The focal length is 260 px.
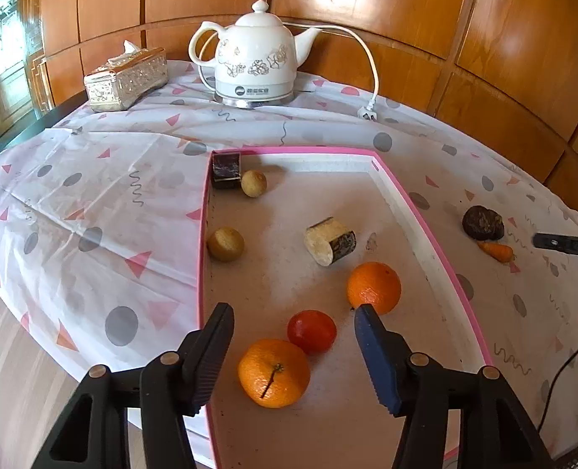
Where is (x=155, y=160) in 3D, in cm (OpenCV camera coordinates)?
(-16.5, -9.2, 28.0)

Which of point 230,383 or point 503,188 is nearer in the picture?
point 230,383

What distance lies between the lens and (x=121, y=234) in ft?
0.661

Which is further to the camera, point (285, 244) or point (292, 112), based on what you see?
point (292, 112)

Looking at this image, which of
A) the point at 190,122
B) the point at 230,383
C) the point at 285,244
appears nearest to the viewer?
the point at 230,383

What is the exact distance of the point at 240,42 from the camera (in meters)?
0.322

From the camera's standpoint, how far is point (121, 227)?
207 millimetres

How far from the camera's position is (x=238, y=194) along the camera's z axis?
0.803 ft

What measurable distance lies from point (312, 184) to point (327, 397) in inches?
7.94

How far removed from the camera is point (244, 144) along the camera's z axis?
0.316 m

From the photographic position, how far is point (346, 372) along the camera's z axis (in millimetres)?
149

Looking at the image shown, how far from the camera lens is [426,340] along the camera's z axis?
166mm

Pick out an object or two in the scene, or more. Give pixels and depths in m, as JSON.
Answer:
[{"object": "gold tissue box", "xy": [125, 78], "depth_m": 0.355}, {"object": "white electric kettle", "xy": [256, 59], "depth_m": 0.335}, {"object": "dark block", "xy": [226, 170], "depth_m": 0.227}, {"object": "cut pale cylinder", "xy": [330, 240], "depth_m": 0.181}, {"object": "red tomato", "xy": [311, 332], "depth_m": 0.144}, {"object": "pink-rimmed tray", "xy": [407, 269], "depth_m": 0.209}]

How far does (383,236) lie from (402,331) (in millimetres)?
93

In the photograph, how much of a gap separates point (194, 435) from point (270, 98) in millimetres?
457

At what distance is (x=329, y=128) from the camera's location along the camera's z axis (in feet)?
1.104

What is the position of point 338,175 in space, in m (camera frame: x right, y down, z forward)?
(0.056, -0.066, 0.283)

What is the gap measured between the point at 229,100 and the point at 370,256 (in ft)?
1.175
